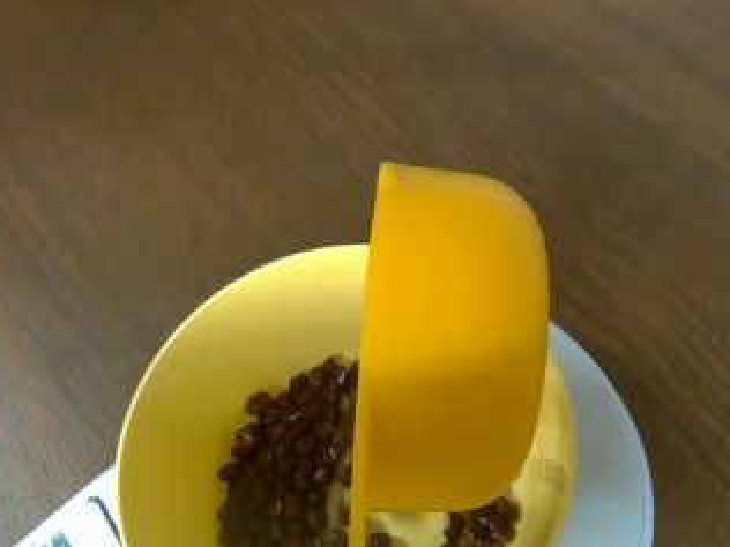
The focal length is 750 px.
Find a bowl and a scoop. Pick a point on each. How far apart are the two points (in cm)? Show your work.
Bowl: pixel (282, 317), depth ≈ 23.5 cm
Scoop: pixel (453, 349), depth ≈ 11.3 cm
Gap across the image ≈ 4.1 cm
Depth gap = 23.5 − 11.3 = 12.2 cm
Straight-line distance = √(gap across the image² + depth gap²) = √(4.1² + 12.2²) = 12.9 cm
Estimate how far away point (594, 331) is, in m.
0.289
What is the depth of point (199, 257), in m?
0.341
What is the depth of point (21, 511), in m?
0.294
